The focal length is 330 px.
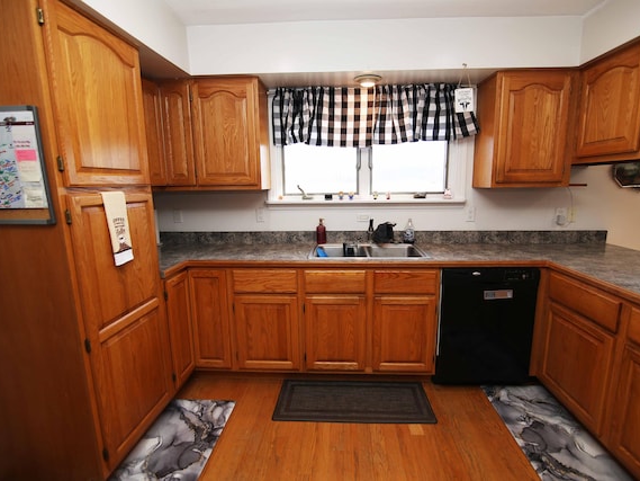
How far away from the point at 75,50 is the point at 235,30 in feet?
3.86

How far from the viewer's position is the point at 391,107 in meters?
2.52

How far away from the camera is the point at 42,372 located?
1397 mm

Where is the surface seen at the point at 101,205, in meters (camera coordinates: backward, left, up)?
(-1.45, 0.95, 0.15)

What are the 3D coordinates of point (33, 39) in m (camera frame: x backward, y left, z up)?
(-1.16, 1.00, 0.70)

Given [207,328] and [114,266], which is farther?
[207,328]

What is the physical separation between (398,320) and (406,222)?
0.89 m

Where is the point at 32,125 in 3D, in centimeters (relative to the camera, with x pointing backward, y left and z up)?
(-121, 104, 41)

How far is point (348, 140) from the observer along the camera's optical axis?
2.57m

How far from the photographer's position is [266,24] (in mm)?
2204

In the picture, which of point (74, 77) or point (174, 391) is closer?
point (74, 77)

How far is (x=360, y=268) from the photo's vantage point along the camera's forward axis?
214cm

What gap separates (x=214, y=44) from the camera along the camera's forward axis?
88.2 inches

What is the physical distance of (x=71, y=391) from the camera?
1409 millimetres

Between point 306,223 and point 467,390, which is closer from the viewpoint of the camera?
point 467,390

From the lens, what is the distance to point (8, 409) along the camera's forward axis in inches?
57.1

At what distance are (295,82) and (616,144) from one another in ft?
7.00

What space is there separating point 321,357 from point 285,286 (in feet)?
1.84

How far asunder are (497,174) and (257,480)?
7.70 ft

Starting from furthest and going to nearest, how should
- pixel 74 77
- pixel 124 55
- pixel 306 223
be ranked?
1. pixel 306 223
2. pixel 124 55
3. pixel 74 77

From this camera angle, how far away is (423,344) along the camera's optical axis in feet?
7.20

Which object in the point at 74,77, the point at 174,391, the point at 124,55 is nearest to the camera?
the point at 74,77

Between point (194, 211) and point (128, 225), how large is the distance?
121cm
